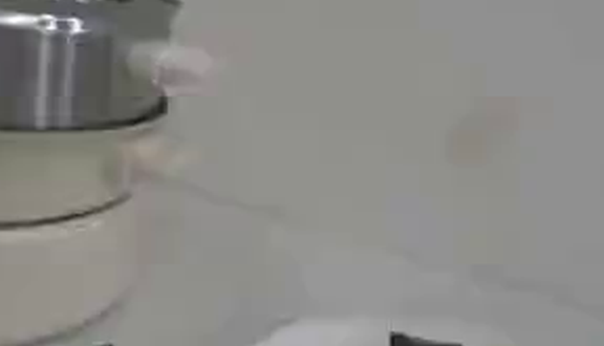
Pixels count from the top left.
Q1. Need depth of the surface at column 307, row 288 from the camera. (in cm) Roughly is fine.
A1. 59 cm

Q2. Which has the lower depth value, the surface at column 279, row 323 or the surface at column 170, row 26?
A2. the surface at column 170, row 26

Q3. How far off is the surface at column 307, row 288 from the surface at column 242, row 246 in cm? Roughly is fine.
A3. 9 cm

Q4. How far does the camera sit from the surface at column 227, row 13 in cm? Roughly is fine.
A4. 70 cm

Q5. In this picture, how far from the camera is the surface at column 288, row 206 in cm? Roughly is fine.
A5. 74 cm

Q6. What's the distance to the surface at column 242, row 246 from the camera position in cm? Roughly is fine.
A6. 65 cm

